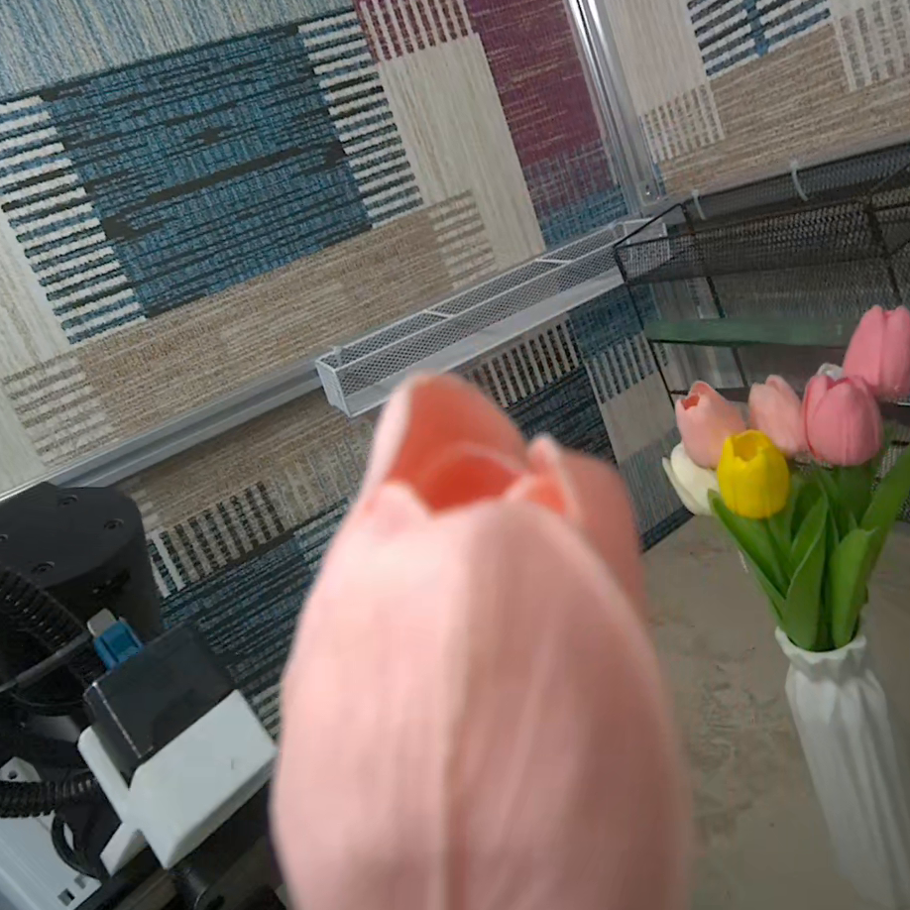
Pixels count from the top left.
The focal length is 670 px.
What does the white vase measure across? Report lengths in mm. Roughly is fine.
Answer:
57 mm, roughly.
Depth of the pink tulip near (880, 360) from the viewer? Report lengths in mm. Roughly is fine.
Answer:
Maybe 347 mm.
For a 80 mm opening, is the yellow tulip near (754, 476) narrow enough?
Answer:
yep
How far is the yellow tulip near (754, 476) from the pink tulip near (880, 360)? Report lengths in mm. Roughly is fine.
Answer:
I get 92 mm.
